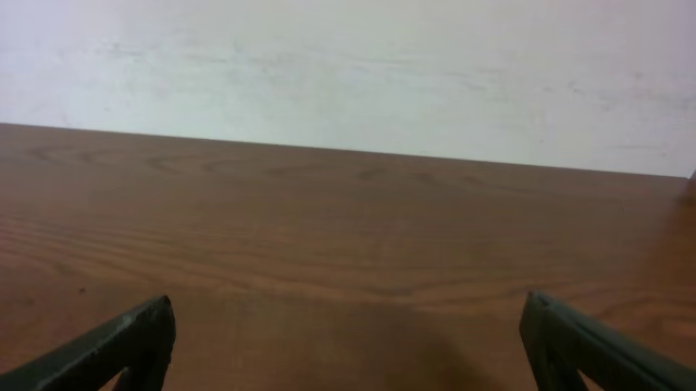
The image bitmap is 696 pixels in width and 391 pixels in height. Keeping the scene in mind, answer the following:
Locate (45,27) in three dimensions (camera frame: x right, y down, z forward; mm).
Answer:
(-482, -268, 563)

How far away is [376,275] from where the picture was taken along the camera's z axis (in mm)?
355

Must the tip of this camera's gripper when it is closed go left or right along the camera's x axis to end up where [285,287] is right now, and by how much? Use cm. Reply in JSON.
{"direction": "left", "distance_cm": 5.6}

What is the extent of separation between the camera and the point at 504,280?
35.6 centimetres

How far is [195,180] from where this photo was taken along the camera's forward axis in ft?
1.643

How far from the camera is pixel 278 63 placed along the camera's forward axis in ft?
1.829

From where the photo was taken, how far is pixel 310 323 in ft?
0.985

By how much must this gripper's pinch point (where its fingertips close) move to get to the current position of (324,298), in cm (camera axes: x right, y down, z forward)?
(-1.8, 6.1, 23.0)

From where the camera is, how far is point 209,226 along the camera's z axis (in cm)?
41.1

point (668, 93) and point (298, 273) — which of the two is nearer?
point (298, 273)

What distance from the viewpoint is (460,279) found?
1.163 ft

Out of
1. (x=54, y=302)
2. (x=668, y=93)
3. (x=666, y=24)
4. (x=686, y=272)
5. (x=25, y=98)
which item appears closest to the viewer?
(x=54, y=302)

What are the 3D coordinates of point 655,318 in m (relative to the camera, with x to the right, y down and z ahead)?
(0.288, 0.116, 0.324)

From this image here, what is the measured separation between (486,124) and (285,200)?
352 millimetres

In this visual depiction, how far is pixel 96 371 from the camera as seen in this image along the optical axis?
0.067 metres

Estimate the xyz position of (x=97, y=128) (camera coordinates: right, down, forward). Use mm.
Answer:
(-455, -120, 642)

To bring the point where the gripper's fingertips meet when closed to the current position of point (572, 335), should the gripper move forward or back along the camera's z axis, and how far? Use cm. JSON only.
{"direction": "back", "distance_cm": 2.0}

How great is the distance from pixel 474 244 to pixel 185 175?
0.405m

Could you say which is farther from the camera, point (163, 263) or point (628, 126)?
point (628, 126)

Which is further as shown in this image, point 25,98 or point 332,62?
point 25,98

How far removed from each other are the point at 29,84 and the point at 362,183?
2.007ft

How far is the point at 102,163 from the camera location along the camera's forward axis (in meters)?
0.532

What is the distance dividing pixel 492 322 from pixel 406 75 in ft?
1.261

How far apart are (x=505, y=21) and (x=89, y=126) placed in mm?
723

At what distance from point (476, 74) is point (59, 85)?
2.308 feet

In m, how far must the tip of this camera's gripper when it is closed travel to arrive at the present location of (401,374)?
0.202

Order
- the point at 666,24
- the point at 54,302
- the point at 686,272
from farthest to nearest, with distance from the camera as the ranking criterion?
the point at 666,24 → the point at 686,272 → the point at 54,302
